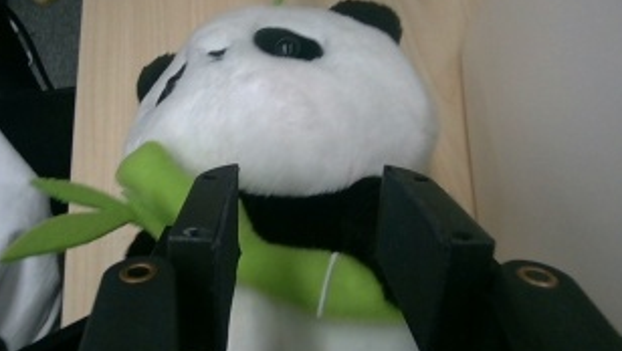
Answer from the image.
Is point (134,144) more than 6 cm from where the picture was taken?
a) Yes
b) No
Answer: a) Yes
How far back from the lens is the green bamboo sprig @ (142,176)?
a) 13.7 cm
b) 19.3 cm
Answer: a) 13.7 cm
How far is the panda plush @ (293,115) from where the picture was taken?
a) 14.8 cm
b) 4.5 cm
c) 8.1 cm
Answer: a) 14.8 cm
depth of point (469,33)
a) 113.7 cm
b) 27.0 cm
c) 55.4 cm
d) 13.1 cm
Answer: b) 27.0 cm
